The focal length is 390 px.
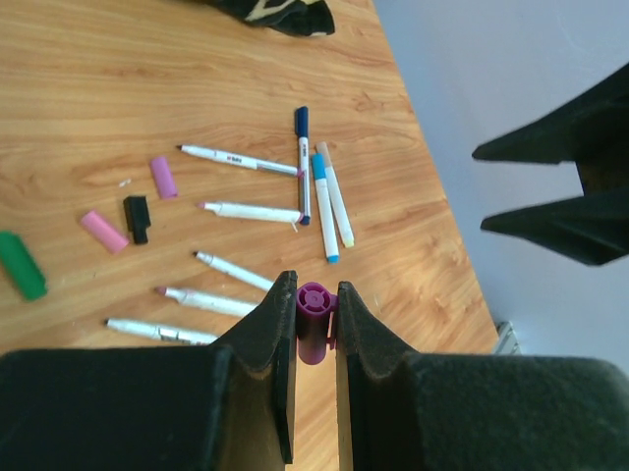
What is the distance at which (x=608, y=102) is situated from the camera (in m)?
0.215

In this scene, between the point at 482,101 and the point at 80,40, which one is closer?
the point at 80,40

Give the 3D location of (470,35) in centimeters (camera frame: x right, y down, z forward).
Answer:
(25.1, -34.1, 63.7)

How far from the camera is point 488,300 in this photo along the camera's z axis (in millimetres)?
728

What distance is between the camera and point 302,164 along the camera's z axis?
405 millimetres

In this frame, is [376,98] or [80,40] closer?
[80,40]

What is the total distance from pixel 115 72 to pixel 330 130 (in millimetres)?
248

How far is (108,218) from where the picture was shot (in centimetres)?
25.8

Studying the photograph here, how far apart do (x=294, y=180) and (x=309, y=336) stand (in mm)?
288

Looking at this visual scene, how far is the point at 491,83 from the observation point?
24.94 inches

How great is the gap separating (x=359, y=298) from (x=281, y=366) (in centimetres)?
4.9

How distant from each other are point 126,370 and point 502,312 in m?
0.786

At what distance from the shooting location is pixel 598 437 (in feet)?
0.100

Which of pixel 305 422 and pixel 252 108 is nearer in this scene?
pixel 305 422

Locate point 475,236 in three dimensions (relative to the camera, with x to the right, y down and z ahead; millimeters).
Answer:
(287, -4, 711)

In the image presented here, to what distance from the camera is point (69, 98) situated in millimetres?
261

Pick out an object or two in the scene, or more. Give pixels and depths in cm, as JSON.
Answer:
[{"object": "table", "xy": [118, 78], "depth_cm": 29.0}, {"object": "loose caps", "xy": [103, 231], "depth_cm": 24.7}, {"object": "purple cap", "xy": [313, 319], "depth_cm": 12.2}]

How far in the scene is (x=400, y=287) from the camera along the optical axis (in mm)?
487
